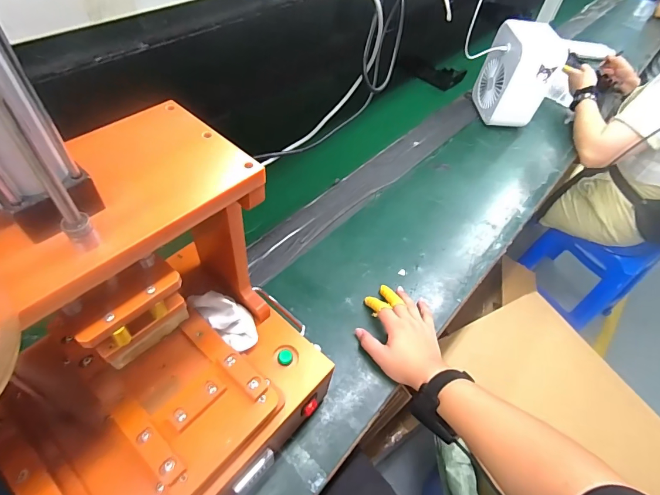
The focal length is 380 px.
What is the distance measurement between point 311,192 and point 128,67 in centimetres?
70.4

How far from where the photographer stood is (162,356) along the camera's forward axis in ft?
1.298

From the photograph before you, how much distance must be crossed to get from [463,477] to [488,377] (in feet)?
0.800

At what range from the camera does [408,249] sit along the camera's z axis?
703 millimetres

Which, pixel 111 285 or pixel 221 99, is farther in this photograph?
pixel 221 99

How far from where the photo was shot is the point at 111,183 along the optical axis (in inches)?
10.48

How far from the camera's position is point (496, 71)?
3.089 feet

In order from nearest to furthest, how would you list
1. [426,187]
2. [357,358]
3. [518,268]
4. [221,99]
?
[357,358] < [426,187] < [518,268] < [221,99]

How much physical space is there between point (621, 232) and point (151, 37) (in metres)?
1.477

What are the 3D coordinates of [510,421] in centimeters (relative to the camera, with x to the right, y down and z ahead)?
(19.4, 18.7, 41.1)

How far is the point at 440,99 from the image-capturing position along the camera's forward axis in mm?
1066

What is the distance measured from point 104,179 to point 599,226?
126.8 centimetres

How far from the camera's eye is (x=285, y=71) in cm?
147.9

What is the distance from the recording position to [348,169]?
2.871 ft

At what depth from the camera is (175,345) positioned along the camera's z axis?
405 mm

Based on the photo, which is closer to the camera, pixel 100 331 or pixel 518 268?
pixel 100 331

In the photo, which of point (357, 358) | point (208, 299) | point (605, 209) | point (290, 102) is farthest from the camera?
point (290, 102)

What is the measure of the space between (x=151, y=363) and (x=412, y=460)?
1.062m

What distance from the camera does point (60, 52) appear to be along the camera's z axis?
99.6cm

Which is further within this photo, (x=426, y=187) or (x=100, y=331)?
(x=426, y=187)

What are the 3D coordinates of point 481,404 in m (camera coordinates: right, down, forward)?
(0.176, 0.182, 0.444)

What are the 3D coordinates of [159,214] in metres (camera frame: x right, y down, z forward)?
(-0.114, -0.022, 0.258)

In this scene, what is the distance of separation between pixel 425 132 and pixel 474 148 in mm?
127
